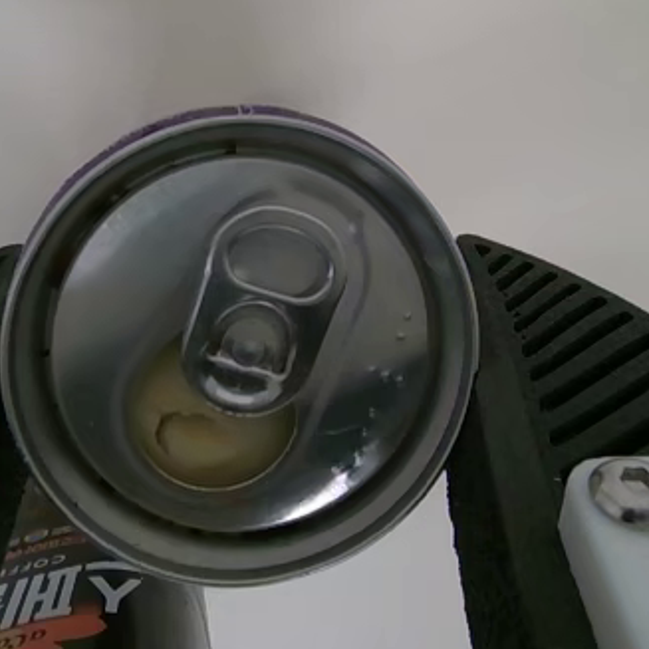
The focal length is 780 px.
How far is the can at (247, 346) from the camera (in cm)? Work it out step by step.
Real span ≈ 5.5 cm
Edge pixels: (0, 346), (475, 346)
Apparent span = 475 − 0 = 475 px
Distance = focal length × real span / apparent span = 780 × 5.5 / 475 = 9.0 cm
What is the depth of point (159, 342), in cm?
9.0
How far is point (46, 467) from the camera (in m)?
0.087
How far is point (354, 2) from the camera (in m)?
0.235
